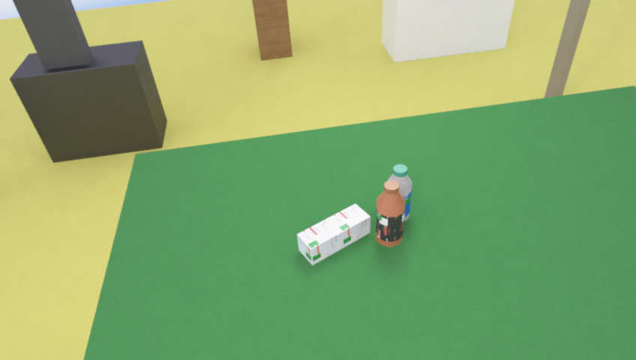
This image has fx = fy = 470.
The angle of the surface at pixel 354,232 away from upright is 0 degrees.
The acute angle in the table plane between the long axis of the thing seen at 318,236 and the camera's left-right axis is 34 degrees.
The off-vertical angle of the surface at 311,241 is 89 degrees.
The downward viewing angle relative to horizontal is 39 degrees.
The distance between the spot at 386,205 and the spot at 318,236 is 6.3 inches.
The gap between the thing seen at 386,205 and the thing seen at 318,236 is 0.5 inches.
